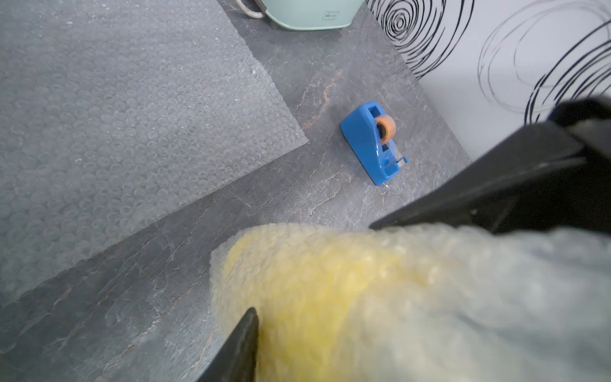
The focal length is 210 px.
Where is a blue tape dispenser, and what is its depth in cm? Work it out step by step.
Pixel: (374, 142)
Endpoints: (356, 108), (397, 173)
Size in the image = √((397 - 356)² + (173 - 108)²) = 77 px
Physical size ≈ 11.5 cm
Distance from the camera = focal length · physical size / size in the image = 210 · 11.5 / 77 = 31.4 cm
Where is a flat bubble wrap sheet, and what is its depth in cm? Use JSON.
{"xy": [132, 116], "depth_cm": 21.1}
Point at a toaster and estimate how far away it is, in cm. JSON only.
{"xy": [307, 13], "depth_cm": 33.9}
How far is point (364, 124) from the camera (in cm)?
32.1
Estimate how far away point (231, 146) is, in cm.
25.1
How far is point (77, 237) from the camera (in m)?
0.17
